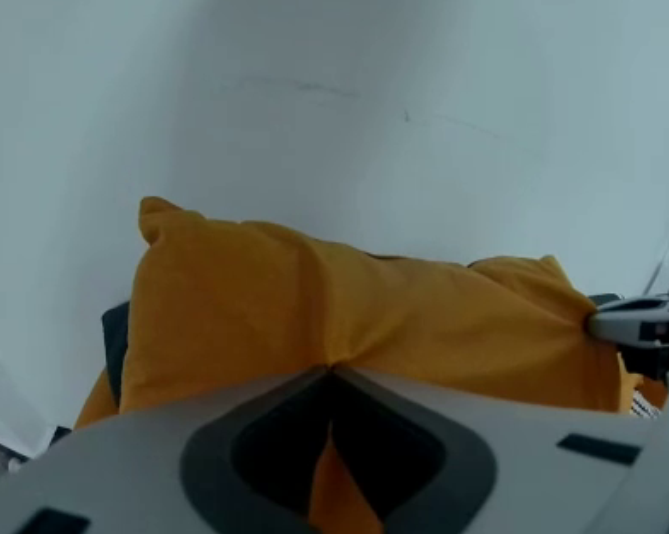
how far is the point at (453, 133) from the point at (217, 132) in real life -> Straight line: 12.2 in.
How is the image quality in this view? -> Dim and slightly soft, with a cool tint.
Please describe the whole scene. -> My gripper is at the bottom of the view, with its dark jaws up against a mustard-yellow cushion. Another grey and black gripper is at the cushion's right end, and a bit of dark fabric shows behind the left side. The background is a plain pale wall with a few faint marks.
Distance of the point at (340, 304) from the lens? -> The point at (340, 304) sits about 5.3 in away.
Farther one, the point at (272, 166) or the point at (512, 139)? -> Probably the point at (512, 139).
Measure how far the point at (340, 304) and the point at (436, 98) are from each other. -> roughly 12.3 in
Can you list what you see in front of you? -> I see a mustard-coloured cushion, some dark fabric behind it, a pale wall, my gripper, and part of another grey and black gripper on the right.
